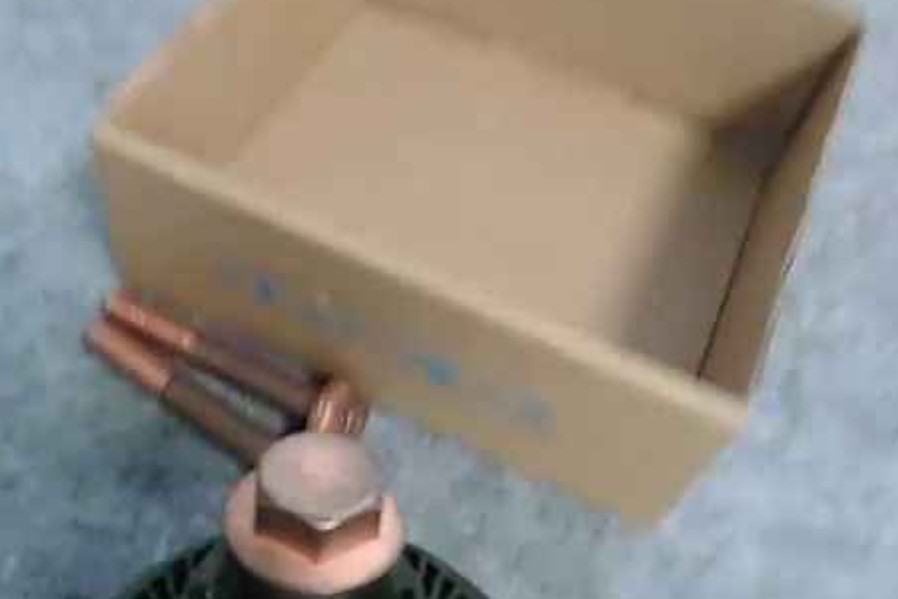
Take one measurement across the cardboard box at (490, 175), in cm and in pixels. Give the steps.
Physical size ≈ 15.8 cm
Edges: (148, 63), (787, 273)
Apparent size = √((787 - 148)² + (273 - 63)²) = 673 px
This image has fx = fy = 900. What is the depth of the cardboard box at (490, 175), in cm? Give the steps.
Depth = focal length · physical size / apparent size = 900 · 15.8 / 673 = 21.1 cm
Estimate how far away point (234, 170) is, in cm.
26.8
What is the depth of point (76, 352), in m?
0.233
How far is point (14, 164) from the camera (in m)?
0.265
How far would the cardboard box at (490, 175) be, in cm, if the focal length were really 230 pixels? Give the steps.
Depth = focal length · physical size / apparent size = 230 · 15.8 / 673 = 5.4 cm
